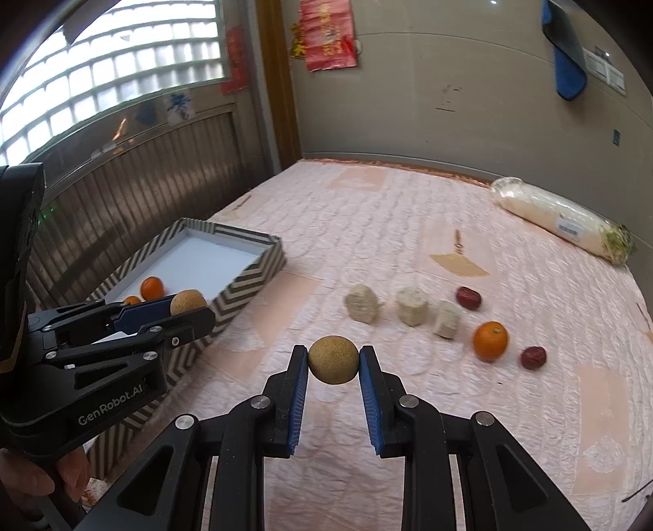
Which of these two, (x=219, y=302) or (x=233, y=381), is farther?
(x=219, y=302)

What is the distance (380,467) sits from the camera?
13.4 cm

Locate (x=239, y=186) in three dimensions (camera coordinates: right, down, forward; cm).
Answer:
(-25.3, -29.8, 64.8)

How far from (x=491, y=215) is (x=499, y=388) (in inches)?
12.52

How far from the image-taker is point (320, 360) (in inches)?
4.46

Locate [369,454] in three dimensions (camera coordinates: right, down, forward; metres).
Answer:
(0.028, 0.110, 0.142)

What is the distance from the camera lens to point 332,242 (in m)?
0.320

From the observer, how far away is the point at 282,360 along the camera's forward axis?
20.3 centimetres

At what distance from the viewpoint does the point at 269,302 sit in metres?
0.254

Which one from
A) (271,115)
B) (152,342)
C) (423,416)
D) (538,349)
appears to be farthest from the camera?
(271,115)

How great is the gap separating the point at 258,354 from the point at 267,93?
0.740 m

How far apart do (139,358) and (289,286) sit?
0.638 feet

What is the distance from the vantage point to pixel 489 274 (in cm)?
25.4

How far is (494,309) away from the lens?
21.7cm

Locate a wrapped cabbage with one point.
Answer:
(563, 221)

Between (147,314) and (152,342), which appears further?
(147,314)

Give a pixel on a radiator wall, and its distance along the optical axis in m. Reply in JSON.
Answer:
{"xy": [143, 184], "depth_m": 0.387}

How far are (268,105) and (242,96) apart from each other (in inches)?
3.69

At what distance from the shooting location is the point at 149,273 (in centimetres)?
31.7
